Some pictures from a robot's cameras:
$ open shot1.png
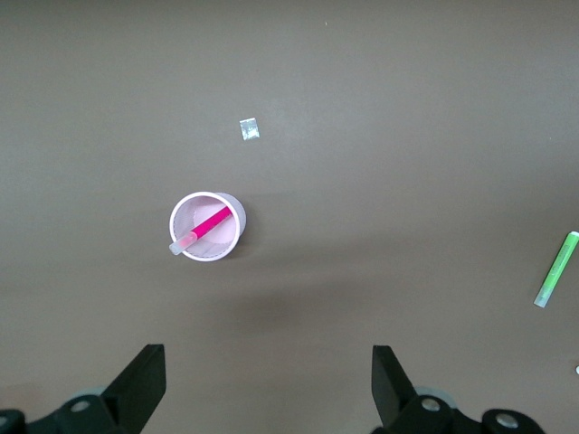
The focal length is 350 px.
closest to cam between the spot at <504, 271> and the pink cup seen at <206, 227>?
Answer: pink cup seen at <206, 227>
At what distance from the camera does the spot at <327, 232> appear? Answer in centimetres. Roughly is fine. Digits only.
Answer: 55
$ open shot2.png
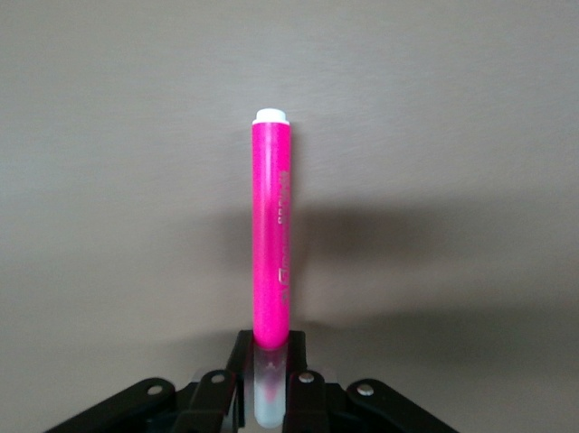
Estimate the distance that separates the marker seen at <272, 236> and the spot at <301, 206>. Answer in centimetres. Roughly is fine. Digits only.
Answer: 3
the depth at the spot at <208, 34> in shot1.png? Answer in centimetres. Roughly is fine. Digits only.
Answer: 50
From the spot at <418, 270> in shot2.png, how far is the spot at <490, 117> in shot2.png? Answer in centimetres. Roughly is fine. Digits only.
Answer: 7
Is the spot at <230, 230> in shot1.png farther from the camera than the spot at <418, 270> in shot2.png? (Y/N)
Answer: Y
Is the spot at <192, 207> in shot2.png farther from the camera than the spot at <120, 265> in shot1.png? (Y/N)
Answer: N
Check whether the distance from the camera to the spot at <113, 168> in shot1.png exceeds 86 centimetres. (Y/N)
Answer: N
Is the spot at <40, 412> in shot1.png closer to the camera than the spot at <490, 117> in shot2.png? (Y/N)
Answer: N
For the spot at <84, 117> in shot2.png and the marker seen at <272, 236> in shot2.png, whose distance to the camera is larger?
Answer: spot at <84, 117> in shot2.png
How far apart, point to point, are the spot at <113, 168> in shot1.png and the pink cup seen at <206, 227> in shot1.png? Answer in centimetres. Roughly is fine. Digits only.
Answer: 19
